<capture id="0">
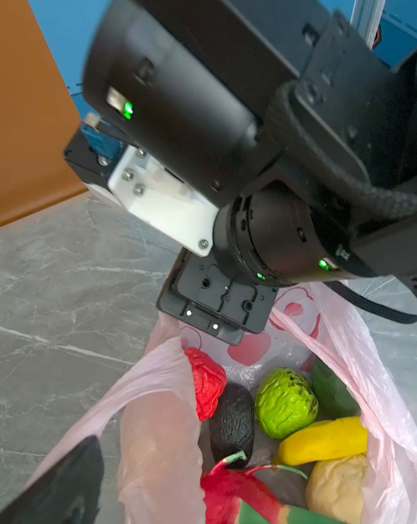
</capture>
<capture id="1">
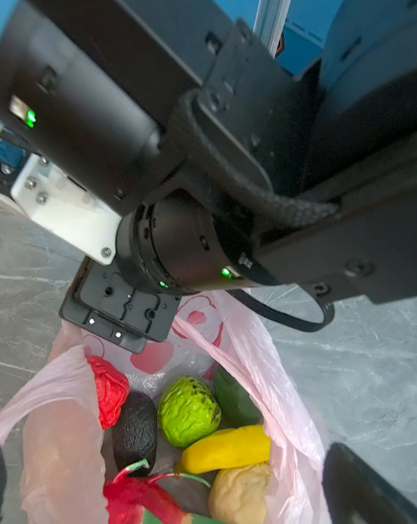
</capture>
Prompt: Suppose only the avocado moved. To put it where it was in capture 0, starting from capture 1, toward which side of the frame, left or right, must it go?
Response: right

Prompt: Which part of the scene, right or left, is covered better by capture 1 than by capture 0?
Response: right

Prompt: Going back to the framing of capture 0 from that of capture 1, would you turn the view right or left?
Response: left

